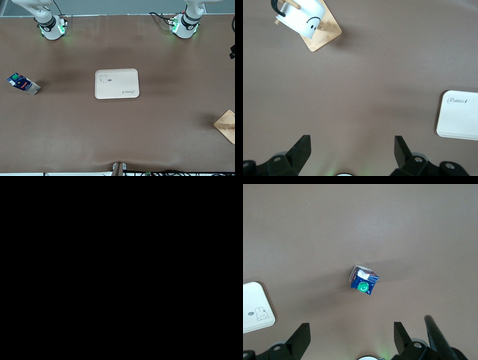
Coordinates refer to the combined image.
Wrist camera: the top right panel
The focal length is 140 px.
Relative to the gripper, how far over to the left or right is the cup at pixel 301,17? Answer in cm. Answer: 13.1 left
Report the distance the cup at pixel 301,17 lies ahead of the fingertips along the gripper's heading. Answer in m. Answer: 0.187
